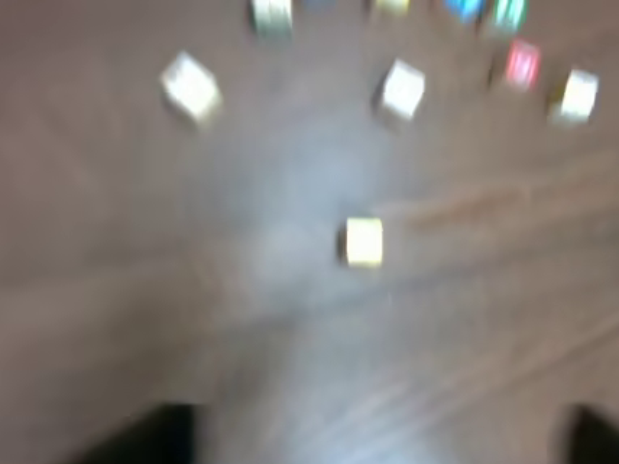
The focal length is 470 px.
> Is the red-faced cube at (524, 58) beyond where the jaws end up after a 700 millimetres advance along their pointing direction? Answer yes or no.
no
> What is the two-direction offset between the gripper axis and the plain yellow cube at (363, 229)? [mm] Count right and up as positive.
(+1, -77)
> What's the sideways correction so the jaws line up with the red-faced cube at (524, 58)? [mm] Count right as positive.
+147
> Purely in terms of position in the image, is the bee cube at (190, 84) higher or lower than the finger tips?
higher
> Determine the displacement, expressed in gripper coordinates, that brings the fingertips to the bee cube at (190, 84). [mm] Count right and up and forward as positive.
(-133, +36, +313)
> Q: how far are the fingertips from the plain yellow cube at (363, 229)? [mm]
303
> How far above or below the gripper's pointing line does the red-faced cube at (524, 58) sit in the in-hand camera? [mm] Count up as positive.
+50
